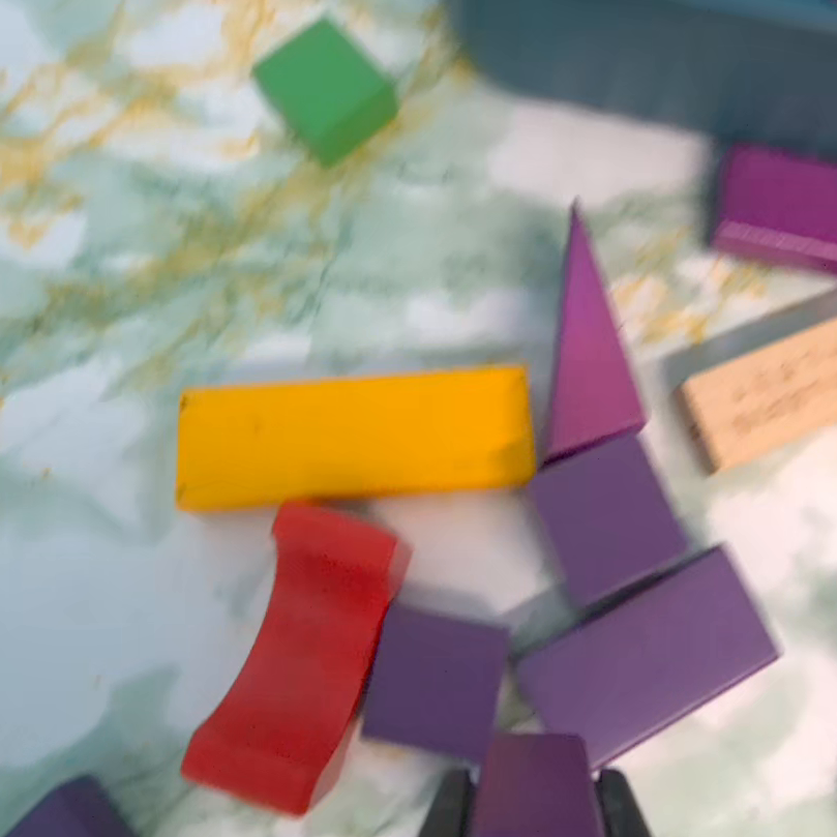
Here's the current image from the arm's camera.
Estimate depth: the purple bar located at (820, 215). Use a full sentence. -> The distance from the camera to the purple bar located at (820, 215) is 20.2 cm.
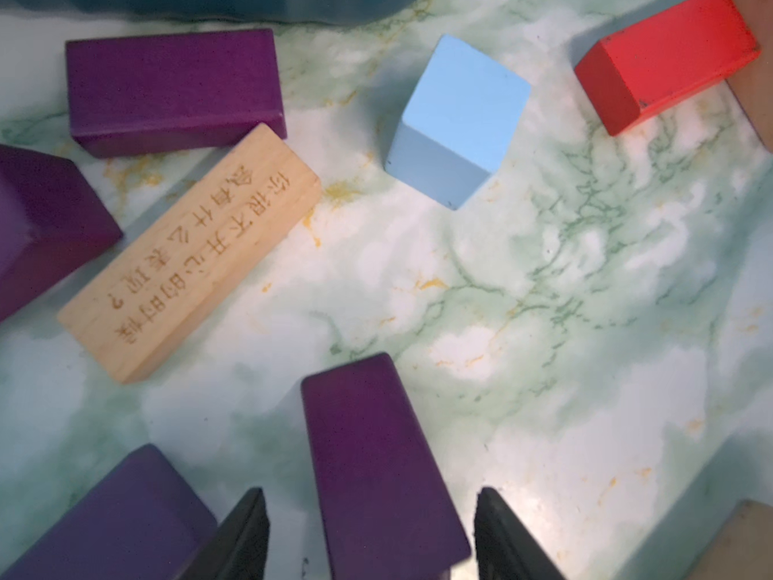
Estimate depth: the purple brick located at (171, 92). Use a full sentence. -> The distance from the camera to the purple brick located at (171, 92) is 11.4 cm.
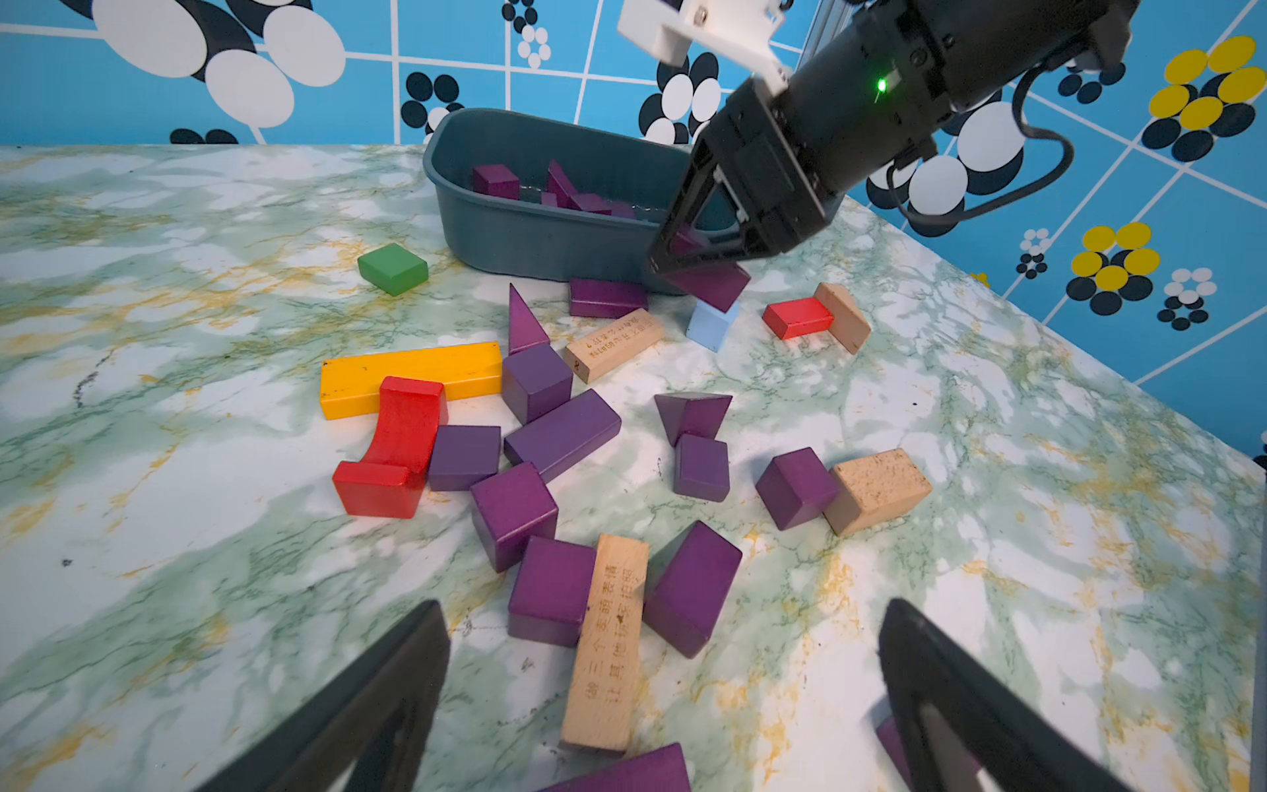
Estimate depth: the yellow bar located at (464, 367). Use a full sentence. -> The distance from the camera to the yellow bar located at (464, 367) is 26.1 cm.
